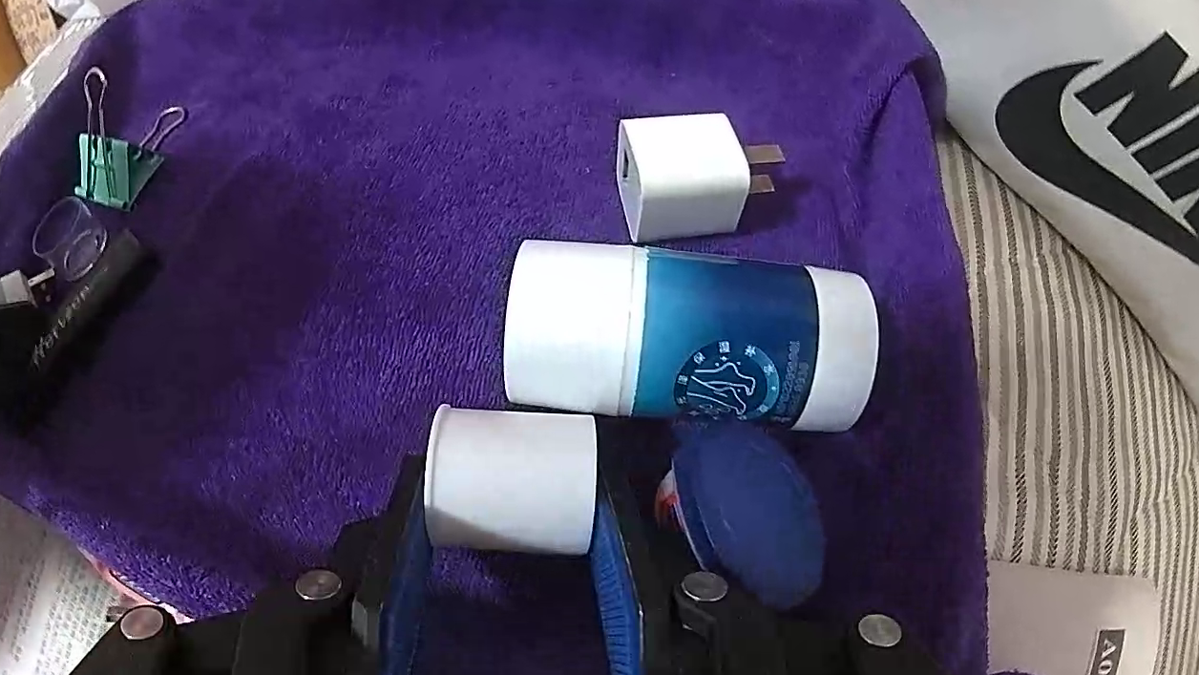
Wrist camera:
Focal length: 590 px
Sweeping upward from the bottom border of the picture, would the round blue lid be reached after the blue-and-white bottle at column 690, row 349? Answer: no
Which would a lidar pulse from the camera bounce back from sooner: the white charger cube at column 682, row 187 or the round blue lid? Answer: the round blue lid
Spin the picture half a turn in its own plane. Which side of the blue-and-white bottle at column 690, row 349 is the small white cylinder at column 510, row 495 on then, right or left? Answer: right
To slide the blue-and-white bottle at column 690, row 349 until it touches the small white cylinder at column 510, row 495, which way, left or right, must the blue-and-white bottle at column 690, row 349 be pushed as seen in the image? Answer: left
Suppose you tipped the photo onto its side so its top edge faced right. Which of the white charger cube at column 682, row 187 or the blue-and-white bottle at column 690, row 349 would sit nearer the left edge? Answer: the blue-and-white bottle
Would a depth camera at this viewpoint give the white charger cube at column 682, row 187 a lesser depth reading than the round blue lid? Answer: no
